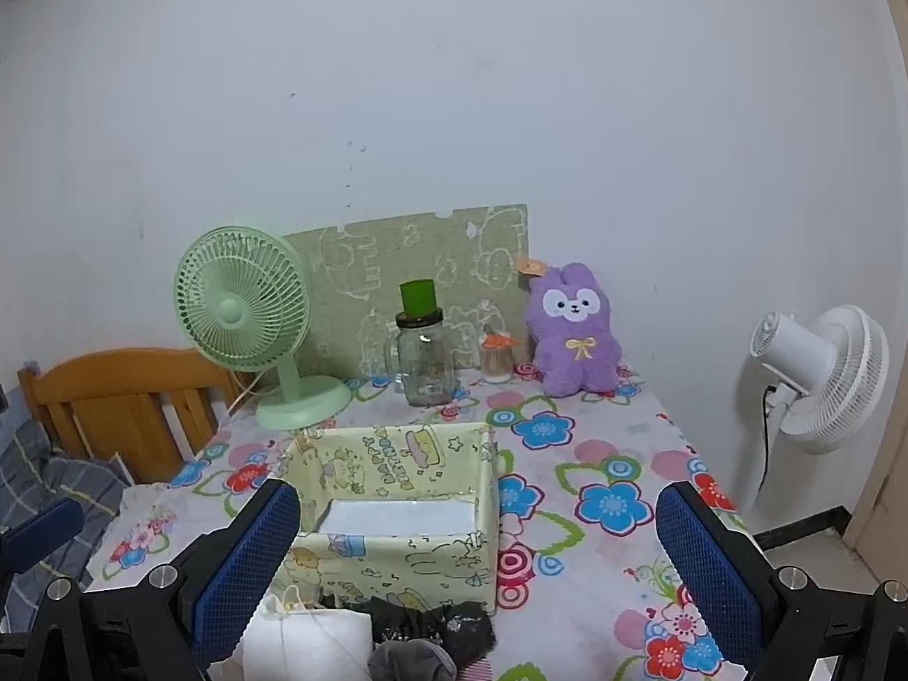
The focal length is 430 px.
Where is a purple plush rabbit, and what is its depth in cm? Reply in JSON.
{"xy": [567, 307], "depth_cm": 65.7}
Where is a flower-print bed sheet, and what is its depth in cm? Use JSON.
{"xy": [606, 679], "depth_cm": 23.4}
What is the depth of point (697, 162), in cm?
65.1
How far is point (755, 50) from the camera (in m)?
0.548
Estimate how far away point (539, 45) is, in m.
0.581
